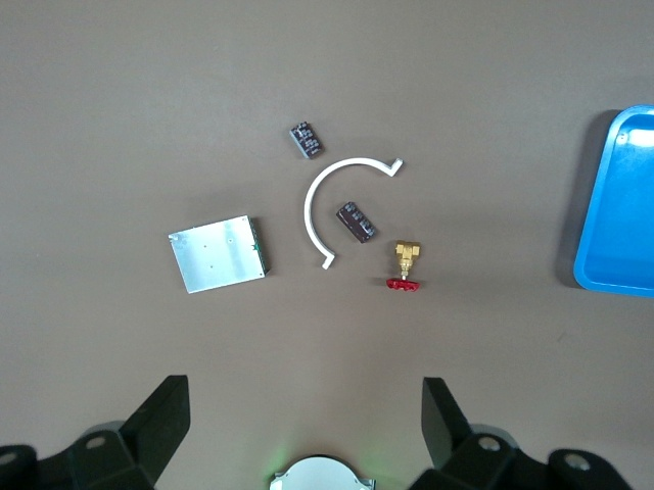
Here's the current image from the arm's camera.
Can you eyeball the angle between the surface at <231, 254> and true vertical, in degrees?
~89 deg

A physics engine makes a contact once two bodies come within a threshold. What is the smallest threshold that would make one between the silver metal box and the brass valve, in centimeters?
~20 centimeters

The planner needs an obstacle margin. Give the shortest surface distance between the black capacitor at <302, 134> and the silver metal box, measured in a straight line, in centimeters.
~12 centimeters

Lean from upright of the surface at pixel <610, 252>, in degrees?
~89 deg

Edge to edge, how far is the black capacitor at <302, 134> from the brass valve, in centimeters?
~18 centimeters

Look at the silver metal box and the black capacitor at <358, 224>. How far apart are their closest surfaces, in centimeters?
~13 centimeters

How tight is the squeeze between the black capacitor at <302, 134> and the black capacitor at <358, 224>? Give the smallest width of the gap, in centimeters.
~8 centimeters

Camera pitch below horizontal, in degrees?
~77 deg

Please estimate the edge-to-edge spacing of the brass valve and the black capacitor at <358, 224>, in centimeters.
~4 centimeters

